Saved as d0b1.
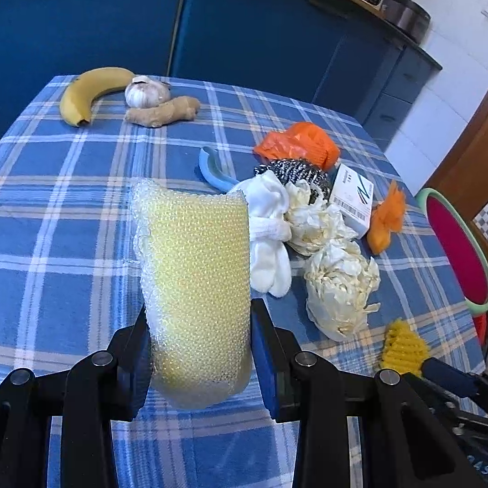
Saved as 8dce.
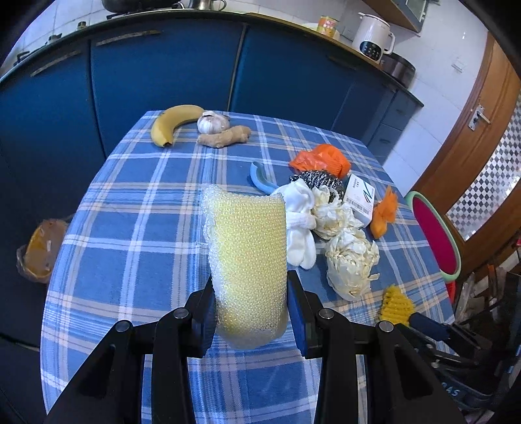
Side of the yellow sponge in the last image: right.
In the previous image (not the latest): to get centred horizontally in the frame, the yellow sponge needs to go left.
